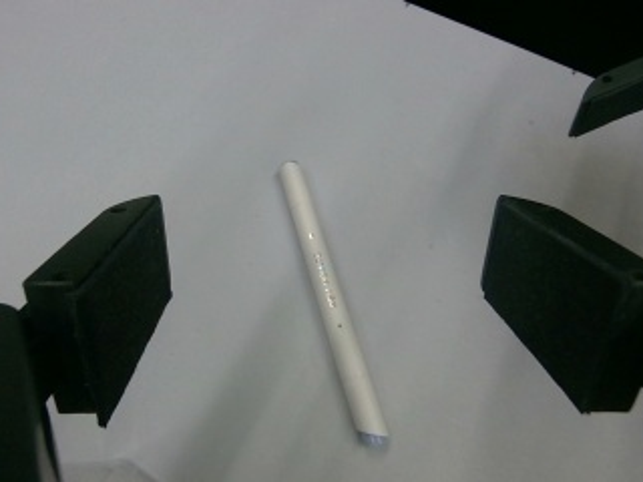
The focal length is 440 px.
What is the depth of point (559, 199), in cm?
25.6
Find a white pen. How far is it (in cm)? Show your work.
Location: (332, 296)
Endpoints: (284, 163), (377, 448)
Size in the image = √((377 - 284)² + (448 - 163)²) = 300 px
Actual size ≈ 15.1 cm
Distance = focal length × actual size / size in the image = 440 × 15.1 / 300 = 22.1 cm
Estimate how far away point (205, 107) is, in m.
0.273
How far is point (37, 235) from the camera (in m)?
0.228
